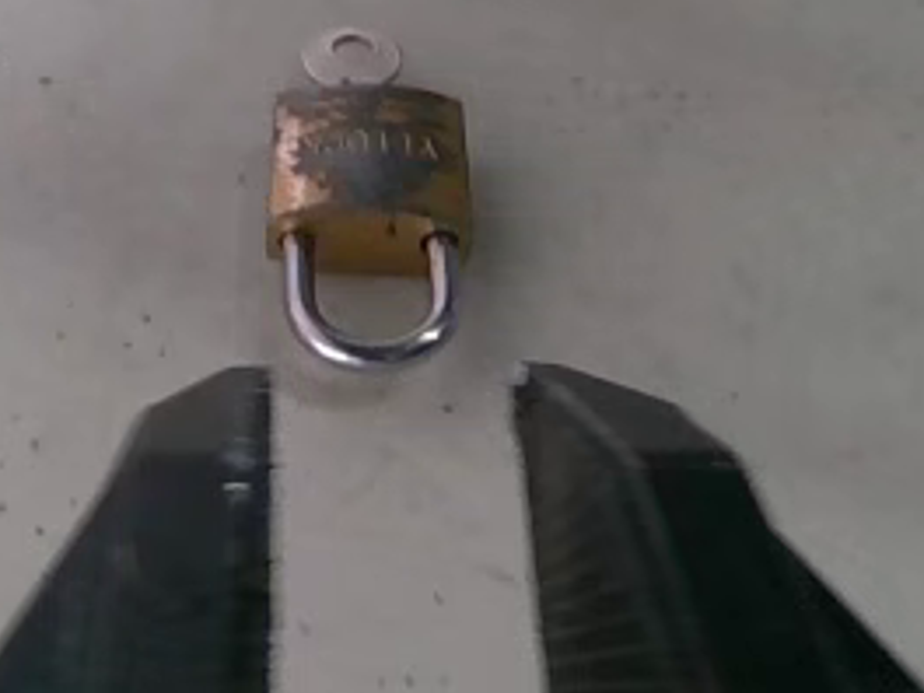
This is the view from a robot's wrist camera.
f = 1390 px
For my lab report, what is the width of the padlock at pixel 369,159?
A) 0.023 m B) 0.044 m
A)
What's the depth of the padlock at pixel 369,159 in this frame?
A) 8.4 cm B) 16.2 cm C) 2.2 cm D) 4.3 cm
B)
